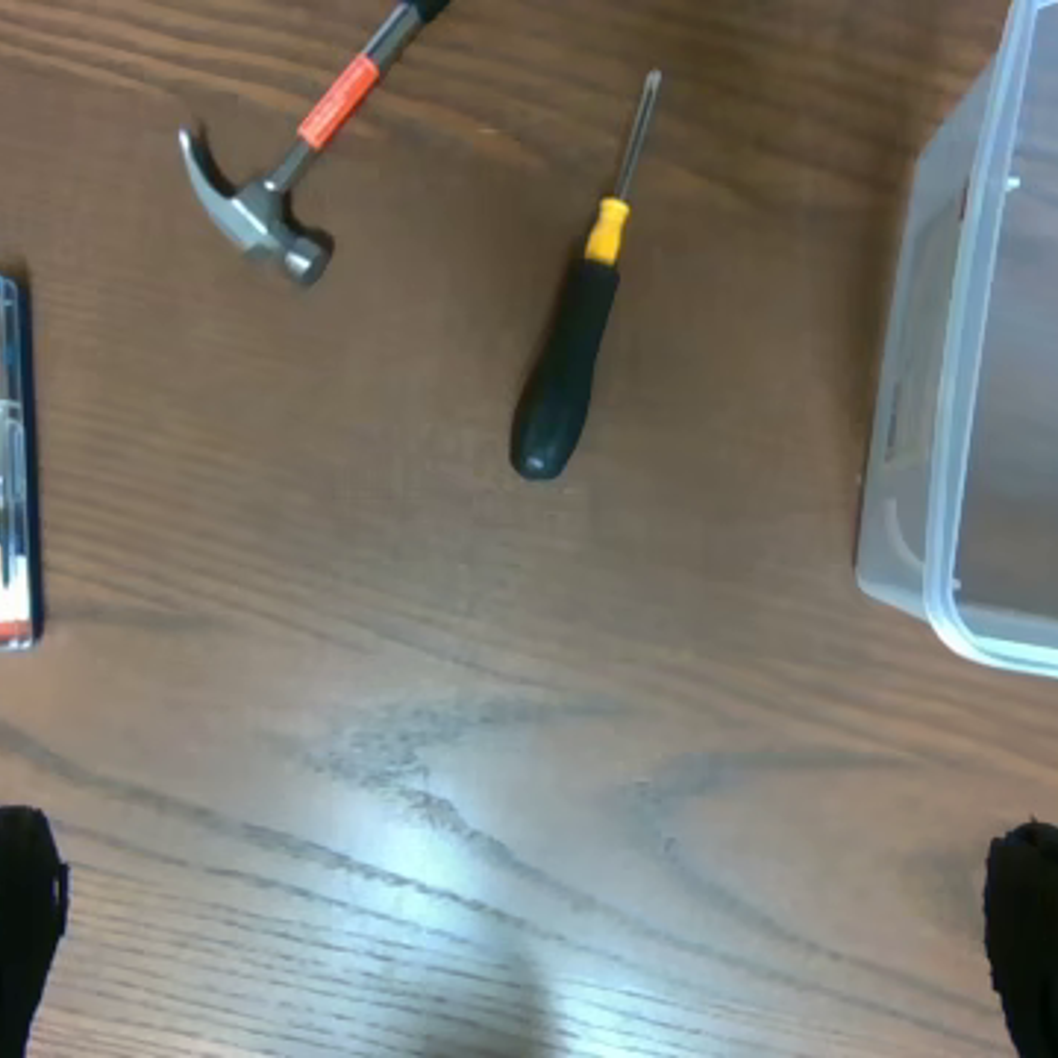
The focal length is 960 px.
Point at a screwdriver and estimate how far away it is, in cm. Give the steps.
Pixel: (556, 398)
Endpoints: (531, 476), (660, 89)
Span in the image = sqrt((660 - 531)^2 + (476 - 89)^2) = 408 px
True span: about 14.6 cm
Distance = focal length * true span / span in the image = 960 * 14.6 / 408 = 34.4 cm
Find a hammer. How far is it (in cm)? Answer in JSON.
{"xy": [248, 210], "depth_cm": 33.3}
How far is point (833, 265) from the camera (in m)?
0.336
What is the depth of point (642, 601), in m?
0.336
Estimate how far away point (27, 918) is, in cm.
9.0
